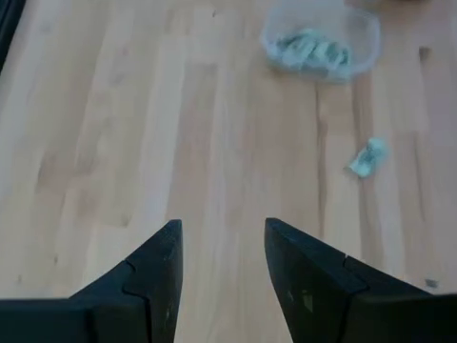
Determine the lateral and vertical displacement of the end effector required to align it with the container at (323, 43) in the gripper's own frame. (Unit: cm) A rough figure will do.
Right: 17 cm, up: 8 cm.
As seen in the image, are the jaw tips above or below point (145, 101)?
Below.
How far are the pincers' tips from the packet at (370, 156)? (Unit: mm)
Approximately 343 mm.
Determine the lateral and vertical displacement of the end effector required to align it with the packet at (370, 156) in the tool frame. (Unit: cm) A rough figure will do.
Right: 21 cm, down: 5 cm.
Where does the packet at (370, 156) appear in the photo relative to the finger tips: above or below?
Above.
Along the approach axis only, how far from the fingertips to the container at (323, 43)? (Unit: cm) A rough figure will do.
Approximately 36 cm.
